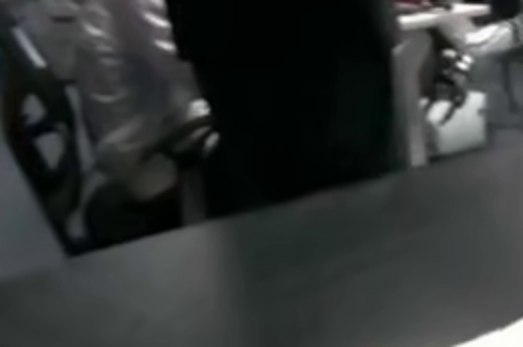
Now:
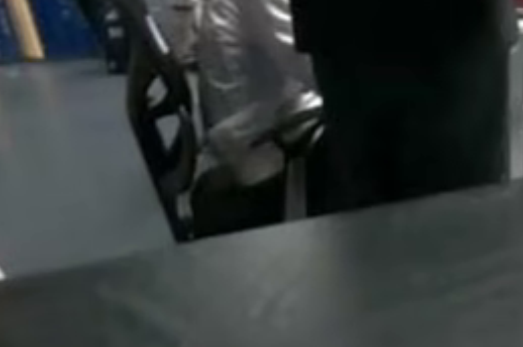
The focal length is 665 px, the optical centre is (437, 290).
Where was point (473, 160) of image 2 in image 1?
[371, 156]
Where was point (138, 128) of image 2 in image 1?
[15, 148]
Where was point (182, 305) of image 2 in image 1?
[47, 328]
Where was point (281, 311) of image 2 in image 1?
[152, 324]
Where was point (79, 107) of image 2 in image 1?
out of view
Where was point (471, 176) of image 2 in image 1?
[366, 173]
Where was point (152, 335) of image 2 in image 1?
out of view
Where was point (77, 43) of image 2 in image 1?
out of view
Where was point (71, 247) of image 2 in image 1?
out of view
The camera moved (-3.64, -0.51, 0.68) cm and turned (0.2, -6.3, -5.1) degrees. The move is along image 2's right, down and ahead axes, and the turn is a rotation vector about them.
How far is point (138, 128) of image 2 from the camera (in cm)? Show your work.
Match in image 1: (15, 148)
Lens distortion: small
Corrected for the turn = (15, 148) rotated by (-0.2, 6.3, 5.1) degrees = (124, 127)
Parallax in x = 124 - 138 = -14 px
Pixels from centre = 124 - 437 = -313 px
Depth = (focal length × move right - pixels from centre × move ahead) / parallax = (665 × (-3.64) - (-313) × 0.68) / (-14) = (-2420.6 - (-212.84)) / (-14) = -2207.76 / (-14) = 157.7 cm
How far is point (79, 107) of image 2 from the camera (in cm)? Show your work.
Match in image 1: out of view, so can't triangulate
Depth ≈ 449.7 cm
